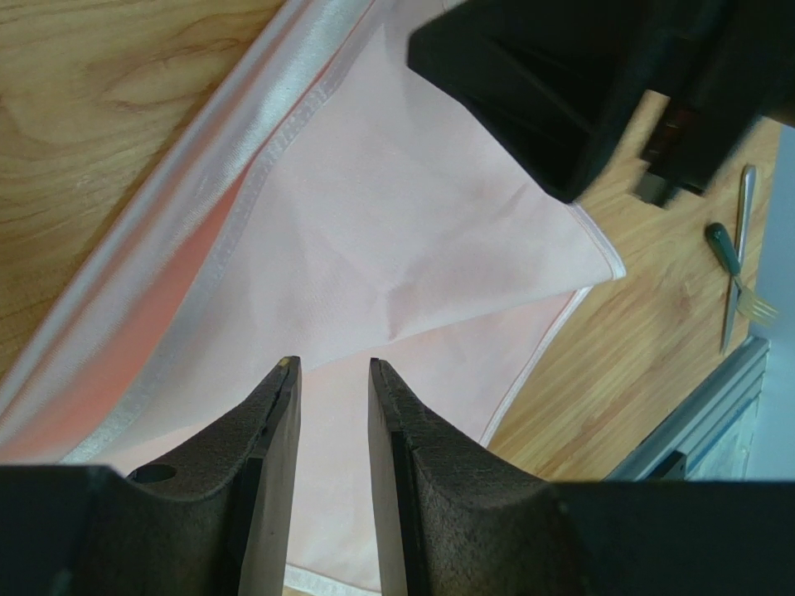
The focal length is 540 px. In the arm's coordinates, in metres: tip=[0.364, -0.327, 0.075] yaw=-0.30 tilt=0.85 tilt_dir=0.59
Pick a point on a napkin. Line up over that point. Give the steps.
Napkin: pixel (396, 212)
Going straight down, the gripper lands at: (233, 318)
Gap right in the picture ≈ 0.077 m
Gap up in the picture ≈ 0.035 m
Picture right, in the arm's axes = (cos(yaw), sin(yaw)) = (cos(-0.30), sin(-0.30)) = (0.955, -0.296)
Picture up, in the arm's axes = (-sin(yaw), cos(yaw)) = (0.296, 0.955)
Move = gap right × picture right + gap up × picture up = 0.077 × (0.955, -0.296) + 0.035 × (0.296, 0.955) = (0.084, 0.011) m
Target = tip + move = (0.364, -0.327) + (0.084, 0.011) = (0.448, -0.316) m
Distance to move = √(0.084² + 0.011²) = 0.085 m
Lined up to begin with (within 0.02 m)? 0.085 ≥ 0.02, so no
